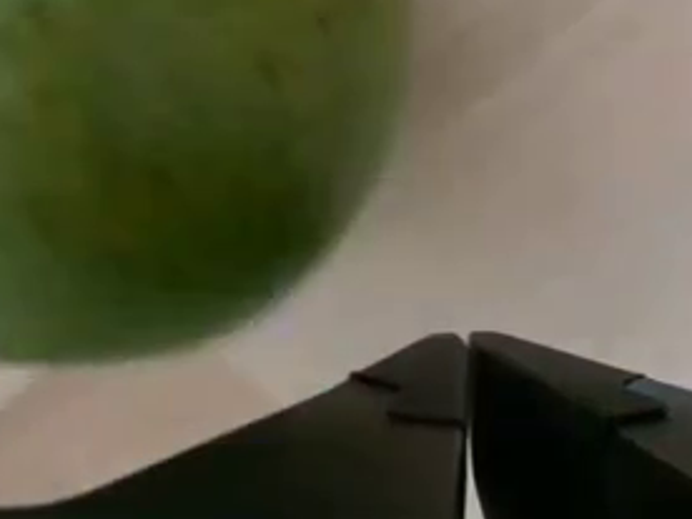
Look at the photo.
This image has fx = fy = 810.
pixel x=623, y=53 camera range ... 12.4 centimeters
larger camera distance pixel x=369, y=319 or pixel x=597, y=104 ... Pixel x=369, y=319
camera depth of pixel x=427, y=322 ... 14.8 centimeters
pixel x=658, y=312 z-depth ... 14.4 centimeters
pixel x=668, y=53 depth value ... 12.3 centimeters
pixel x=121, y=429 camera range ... 16.5 centimeters
